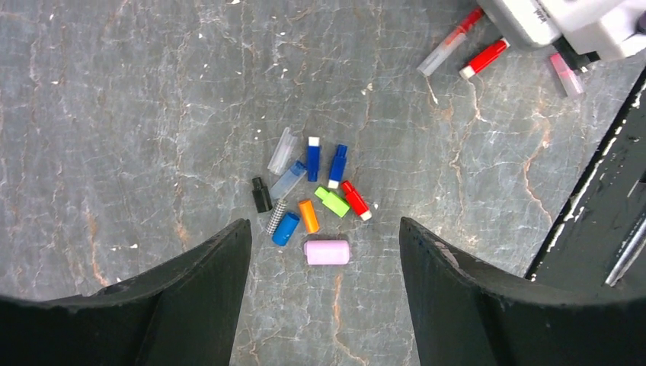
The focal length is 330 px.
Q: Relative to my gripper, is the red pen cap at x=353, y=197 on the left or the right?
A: right
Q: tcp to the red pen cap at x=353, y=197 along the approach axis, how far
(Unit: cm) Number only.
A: 10.3
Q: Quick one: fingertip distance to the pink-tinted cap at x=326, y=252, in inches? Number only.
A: 6.6
